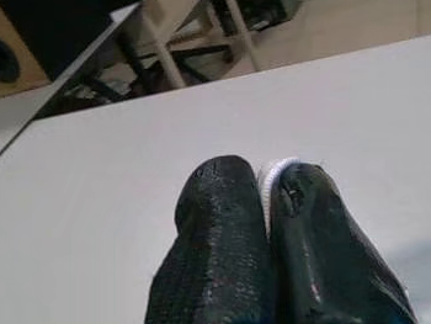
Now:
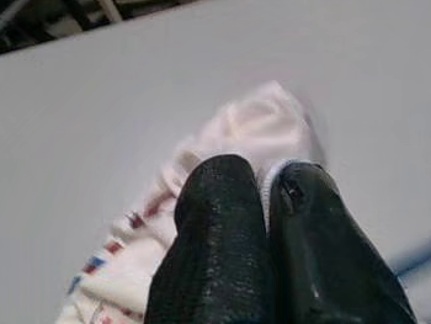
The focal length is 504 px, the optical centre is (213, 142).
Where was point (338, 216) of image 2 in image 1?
on the gripper
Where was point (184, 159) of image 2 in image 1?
hidden
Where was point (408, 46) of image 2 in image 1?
out of view
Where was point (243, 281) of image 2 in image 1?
on the gripper
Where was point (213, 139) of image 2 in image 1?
hidden
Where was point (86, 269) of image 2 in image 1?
out of view
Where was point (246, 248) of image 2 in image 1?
on the gripper
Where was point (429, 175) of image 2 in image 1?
out of view
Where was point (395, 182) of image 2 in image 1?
out of view
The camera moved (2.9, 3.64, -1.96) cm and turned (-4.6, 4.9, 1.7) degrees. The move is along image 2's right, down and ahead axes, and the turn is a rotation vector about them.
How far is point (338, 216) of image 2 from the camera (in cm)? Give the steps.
Same point in image 1: it moves with the camera, so can't triangulate
Estimated depth ≈ 7.3 cm
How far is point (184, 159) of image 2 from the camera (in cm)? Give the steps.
Same point in image 1: hidden, so can't triangulate
Estimated depth ≈ 38.4 cm
